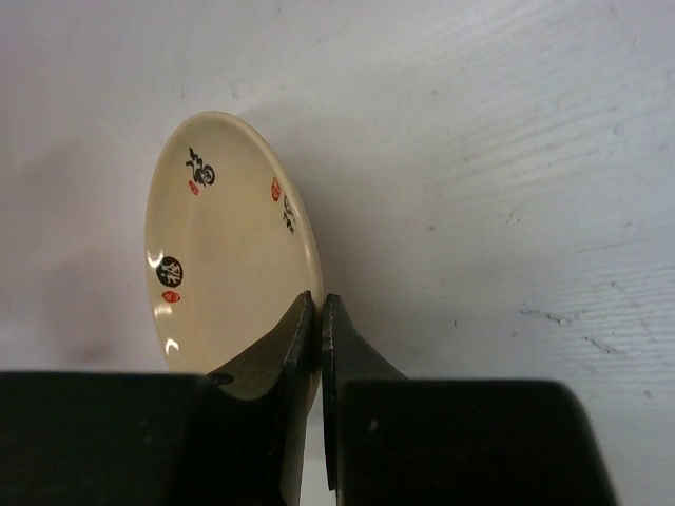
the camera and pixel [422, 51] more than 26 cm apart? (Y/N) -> N
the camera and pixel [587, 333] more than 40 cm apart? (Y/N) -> N
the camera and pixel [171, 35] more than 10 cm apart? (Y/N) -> Y
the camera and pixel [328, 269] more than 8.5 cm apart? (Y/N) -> Y
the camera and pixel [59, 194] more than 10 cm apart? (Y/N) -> Y
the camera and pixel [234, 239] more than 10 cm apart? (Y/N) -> Y
